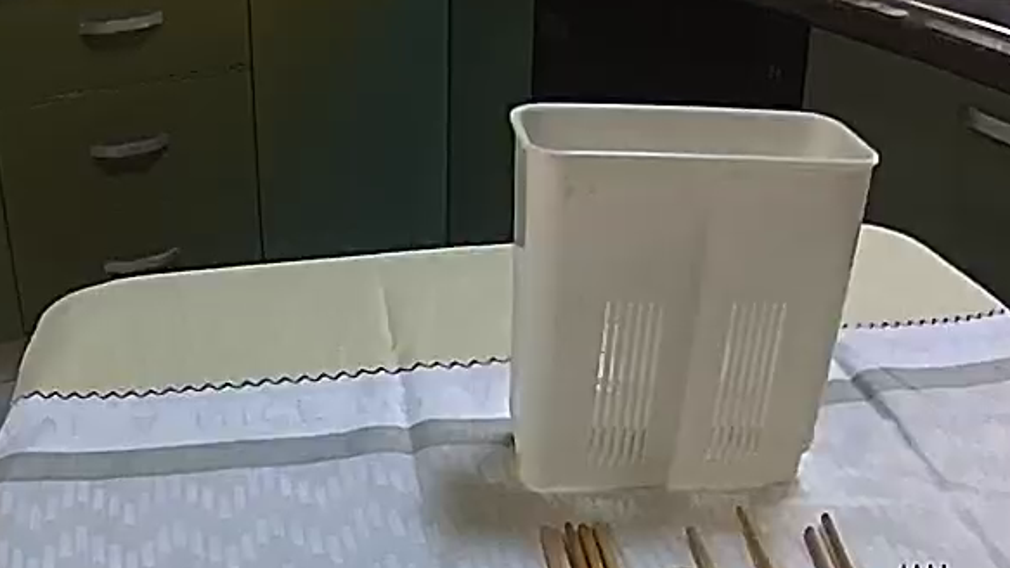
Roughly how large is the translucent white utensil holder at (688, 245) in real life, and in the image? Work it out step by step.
Real size ≈ 16.7 cm
Opposite edges: (693, 108), (693, 489)
Size in pixels = 489 − 108 = 381 px
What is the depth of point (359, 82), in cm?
195.8
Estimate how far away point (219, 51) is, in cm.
181.8
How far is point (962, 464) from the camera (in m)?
0.463
